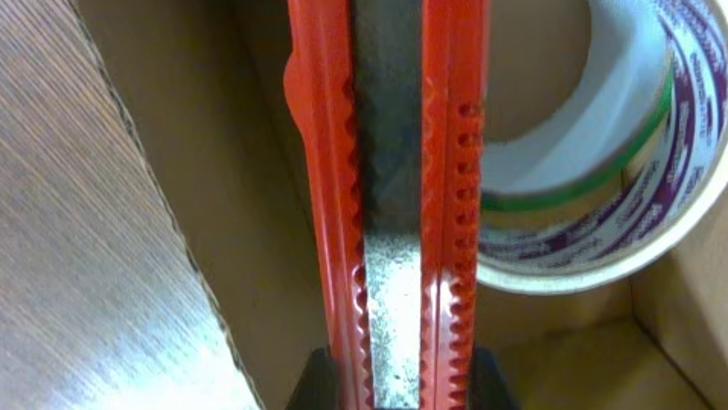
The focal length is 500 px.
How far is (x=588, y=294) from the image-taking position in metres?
0.22

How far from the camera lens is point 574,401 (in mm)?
202

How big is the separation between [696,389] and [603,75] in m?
0.13

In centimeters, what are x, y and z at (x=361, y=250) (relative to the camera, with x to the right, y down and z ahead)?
(0.0, 0.6, 6.8)

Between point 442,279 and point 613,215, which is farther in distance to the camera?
point 613,215

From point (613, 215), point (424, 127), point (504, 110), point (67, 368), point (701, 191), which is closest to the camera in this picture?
point (424, 127)

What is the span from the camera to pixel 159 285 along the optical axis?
0.715 feet

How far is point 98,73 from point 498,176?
149 mm

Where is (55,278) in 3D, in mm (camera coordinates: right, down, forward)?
(-128, 30, 216)

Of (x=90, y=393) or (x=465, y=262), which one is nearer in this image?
(x=465, y=262)

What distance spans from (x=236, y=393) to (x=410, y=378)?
18.7cm

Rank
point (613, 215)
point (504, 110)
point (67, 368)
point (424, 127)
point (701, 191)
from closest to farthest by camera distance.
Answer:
point (424, 127) < point (701, 191) < point (613, 215) < point (504, 110) < point (67, 368)

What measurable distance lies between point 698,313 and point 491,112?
4.19 inches

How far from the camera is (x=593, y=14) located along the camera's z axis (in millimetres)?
170

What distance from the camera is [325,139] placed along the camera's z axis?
0.06 meters

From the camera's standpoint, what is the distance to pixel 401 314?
0.07 m

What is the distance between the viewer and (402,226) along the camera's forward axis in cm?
6.6

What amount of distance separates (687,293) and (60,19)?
244 mm

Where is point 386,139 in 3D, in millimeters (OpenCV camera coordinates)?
(3, -8, 61)

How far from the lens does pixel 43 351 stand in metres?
0.23

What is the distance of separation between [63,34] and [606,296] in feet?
0.79

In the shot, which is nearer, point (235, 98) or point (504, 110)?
point (235, 98)

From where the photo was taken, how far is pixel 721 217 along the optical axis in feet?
0.47
